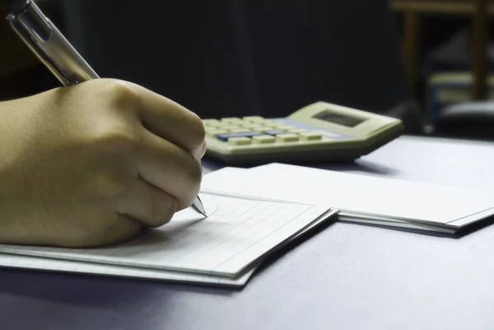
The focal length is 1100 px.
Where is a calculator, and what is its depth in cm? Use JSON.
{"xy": [300, 136], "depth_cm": 74.5}
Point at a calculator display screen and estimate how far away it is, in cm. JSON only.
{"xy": [340, 119], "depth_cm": 79.6}
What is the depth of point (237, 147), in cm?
72.8
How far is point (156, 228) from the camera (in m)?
0.575
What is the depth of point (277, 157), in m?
0.734
